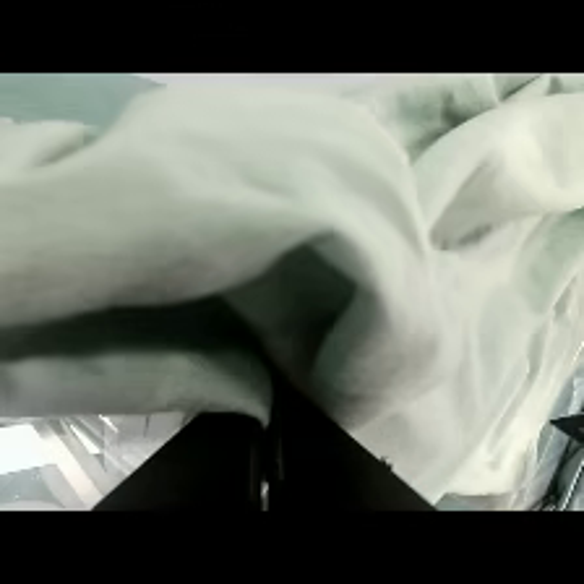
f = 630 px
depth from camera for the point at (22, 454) About 5.8 inches
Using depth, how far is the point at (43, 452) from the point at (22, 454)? About 0.2 inches
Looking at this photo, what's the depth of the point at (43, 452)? About 6.0 inches
